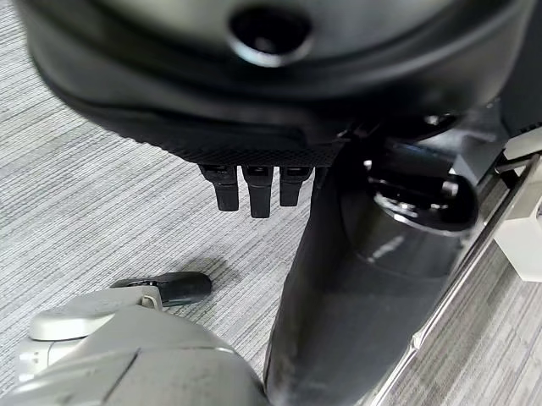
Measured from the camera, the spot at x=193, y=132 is 63 millimeters away.
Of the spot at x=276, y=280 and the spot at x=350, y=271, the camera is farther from the spot at x=276, y=280.
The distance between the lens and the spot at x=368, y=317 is 67 millimeters.
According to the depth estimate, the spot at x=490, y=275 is 877 millimeters from the camera.
